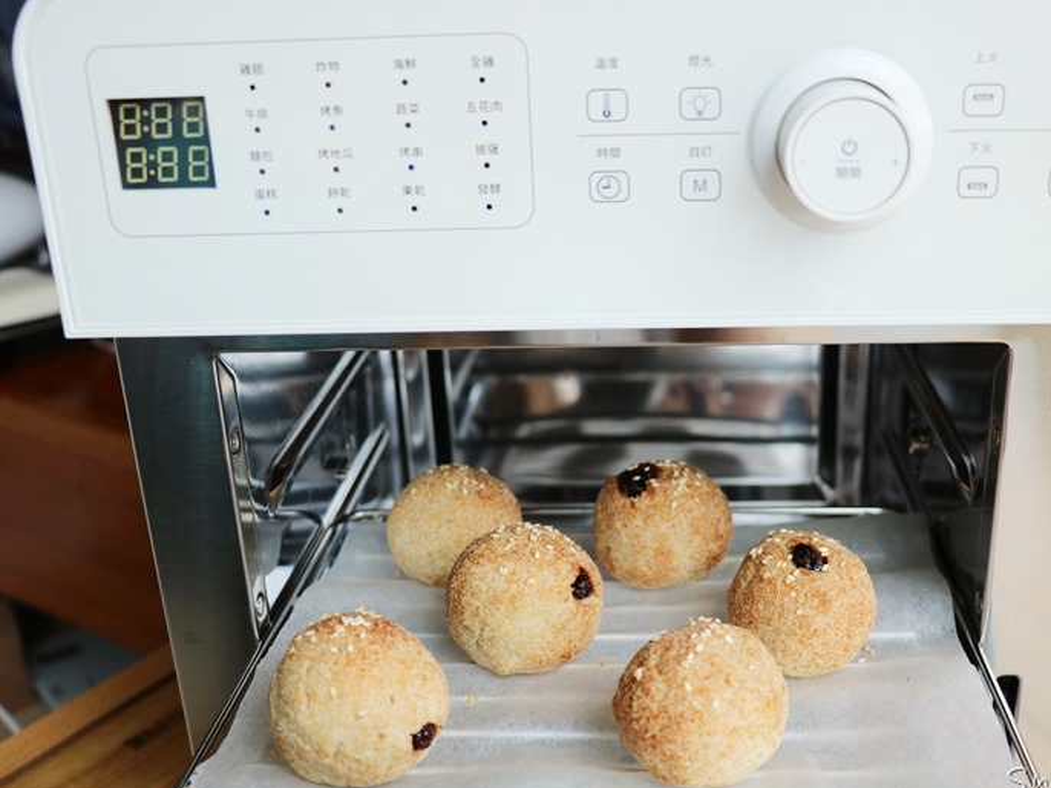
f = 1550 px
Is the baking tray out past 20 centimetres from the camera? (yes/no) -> Yes
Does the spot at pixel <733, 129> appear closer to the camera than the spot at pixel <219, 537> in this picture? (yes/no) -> Yes
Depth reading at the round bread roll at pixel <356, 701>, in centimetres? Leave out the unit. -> 49.8
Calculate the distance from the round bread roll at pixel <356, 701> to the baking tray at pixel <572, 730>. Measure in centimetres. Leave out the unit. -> 7.7
